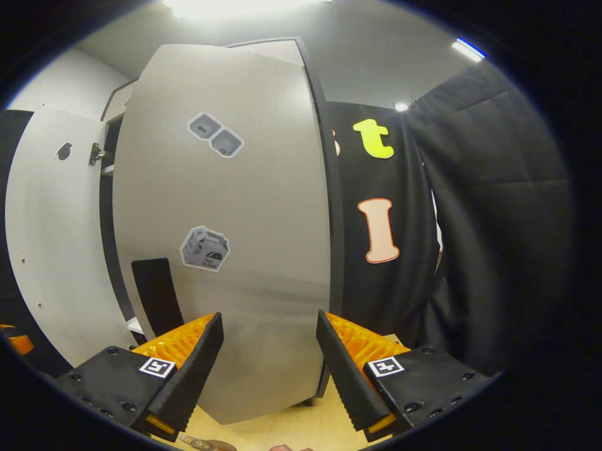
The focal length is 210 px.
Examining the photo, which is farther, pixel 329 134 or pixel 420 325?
pixel 420 325

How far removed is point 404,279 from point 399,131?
942 mm

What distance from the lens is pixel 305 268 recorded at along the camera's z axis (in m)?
0.274

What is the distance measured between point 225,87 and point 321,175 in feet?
0.750

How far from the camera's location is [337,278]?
28.0 centimetres

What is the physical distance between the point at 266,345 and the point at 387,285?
76.5 cm

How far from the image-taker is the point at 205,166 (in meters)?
0.242

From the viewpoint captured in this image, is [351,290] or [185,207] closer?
[185,207]

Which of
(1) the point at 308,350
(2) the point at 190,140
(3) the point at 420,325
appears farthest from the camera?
(3) the point at 420,325

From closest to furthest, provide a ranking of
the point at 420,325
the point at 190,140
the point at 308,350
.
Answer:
the point at 190,140 → the point at 308,350 → the point at 420,325

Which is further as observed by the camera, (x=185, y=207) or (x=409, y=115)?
(x=409, y=115)

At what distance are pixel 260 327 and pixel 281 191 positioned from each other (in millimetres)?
233

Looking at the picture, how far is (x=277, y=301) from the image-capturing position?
0.891 feet

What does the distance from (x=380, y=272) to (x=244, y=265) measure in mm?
765

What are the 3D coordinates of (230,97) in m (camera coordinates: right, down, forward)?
(-0.099, -0.227, 0.240)

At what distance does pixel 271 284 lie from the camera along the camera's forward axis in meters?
0.269

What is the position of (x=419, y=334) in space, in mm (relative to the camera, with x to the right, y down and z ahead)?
(665, 641, 795)

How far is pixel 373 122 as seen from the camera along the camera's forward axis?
99.4 centimetres

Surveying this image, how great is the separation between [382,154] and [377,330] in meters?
1.013

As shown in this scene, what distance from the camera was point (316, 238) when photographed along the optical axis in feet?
0.893

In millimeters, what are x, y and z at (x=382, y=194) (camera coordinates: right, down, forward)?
(396, -167, 906)

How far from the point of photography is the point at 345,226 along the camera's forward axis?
0.849 meters

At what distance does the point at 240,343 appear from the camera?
268 mm
